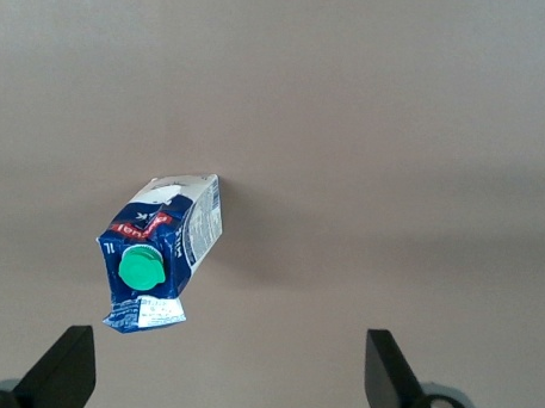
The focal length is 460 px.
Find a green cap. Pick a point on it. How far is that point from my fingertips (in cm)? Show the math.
Where the fingertips would meet: at (234, 340), depth: about 16.4 cm
Green cap: at (141, 266), depth: about 33.4 cm
Ahead = object depth - fingertip depth = 33.4 - 16.4 = 17.0 cm
Right of the fingertips: about -7.9 cm
Down from the fingertips: about 0.8 cm
Straight-line distance = sqrt(ahead^2 + right^2 + down^2) = sqrt(17.0^2 + (-7.9)^2 + 0.8^2) = 18.8 cm
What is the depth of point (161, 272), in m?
0.332
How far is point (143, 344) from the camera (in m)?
0.571
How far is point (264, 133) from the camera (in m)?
0.501
